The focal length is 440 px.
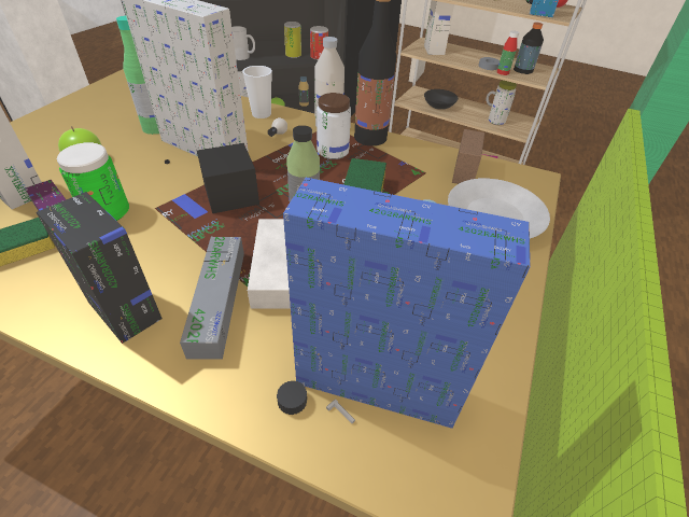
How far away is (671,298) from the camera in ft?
5.303

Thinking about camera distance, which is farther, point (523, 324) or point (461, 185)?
point (461, 185)

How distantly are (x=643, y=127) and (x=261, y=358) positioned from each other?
1744 millimetres

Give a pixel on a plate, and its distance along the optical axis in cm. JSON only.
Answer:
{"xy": [502, 201], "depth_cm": 85.0}

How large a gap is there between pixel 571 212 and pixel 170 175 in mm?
1748

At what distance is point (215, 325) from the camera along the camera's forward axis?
57.3 centimetres

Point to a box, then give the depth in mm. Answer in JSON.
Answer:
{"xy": [468, 156], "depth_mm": 847}

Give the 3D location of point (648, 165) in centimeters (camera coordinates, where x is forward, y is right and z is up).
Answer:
(172.1, 119.8, 36.7)

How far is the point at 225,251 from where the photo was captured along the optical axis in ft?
2.206

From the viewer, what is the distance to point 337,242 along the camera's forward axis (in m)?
0.370

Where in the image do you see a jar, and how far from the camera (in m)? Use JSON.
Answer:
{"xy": [334, 125], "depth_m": 0.879}

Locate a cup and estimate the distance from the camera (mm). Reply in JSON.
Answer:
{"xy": [258, 89], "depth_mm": 1004}

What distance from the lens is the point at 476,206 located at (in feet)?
2.747

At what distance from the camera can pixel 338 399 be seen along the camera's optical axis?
1.802ft

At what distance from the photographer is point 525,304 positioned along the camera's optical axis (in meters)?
0.672

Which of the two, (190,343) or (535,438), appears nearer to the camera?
(190,343)

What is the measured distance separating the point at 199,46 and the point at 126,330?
480mm

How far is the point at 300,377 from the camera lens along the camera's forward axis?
1.793 ft

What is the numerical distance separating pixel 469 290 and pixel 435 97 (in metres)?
1.611

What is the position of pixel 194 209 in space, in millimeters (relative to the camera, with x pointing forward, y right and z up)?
(803, -276, 90)

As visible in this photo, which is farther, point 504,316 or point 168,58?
point 168,58
